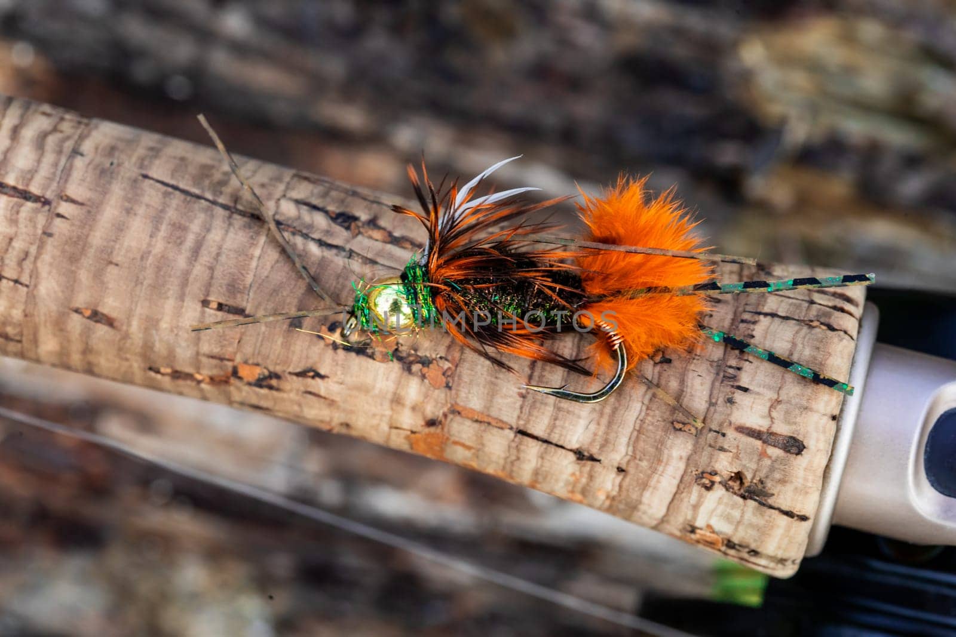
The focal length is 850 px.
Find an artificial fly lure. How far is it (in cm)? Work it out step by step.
Position in the image: (551, 283)
Endpoints: (197, 326), (866, 283)
Size in the image = √((866 - 197)² + (326 - 283)²) = 670 px
Physical size ≈ 5.7 cm
Distance = focal length · physical size / size in the image = 850 · 5.7 / 670 = 7.2 cm
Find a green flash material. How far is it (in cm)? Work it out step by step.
Position in the image: (777, 360)
Endpoints: (701, 328), (852, 393)
Size in the image = √((852 - 701)² + (393 - 328)²) = 164 px
Physical size ≈ 1.4 cm
Distance = focal length · physical size / size in the image = 850 · 1.4 / 164 = 7.3 cm
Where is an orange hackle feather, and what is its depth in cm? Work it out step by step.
Position in the image: (640, 269)
Endpoints: (627, 178), (652, 351)
Size in the image = √((652 - 627)² + (351 - 178)²) = 175 px
Physical size ≈ 1.5 cm
Distance = focal length · physical size / size in the image = 850 · 1.5 / 175 = 7.3 cm
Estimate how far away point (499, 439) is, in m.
0.075
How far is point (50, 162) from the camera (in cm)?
7.5
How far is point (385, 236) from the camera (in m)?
0.076
